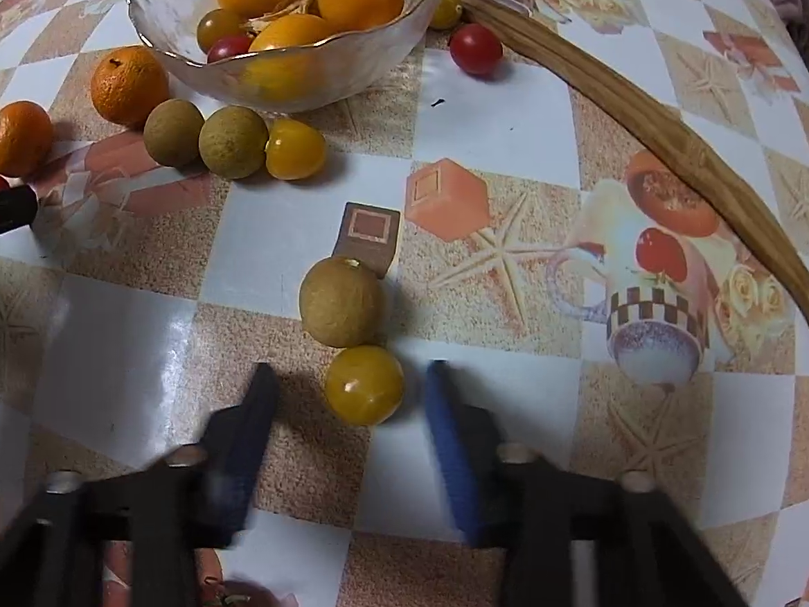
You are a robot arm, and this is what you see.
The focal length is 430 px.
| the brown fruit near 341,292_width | 2.3 centimeters |
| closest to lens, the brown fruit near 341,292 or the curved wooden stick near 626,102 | the brown fruit |
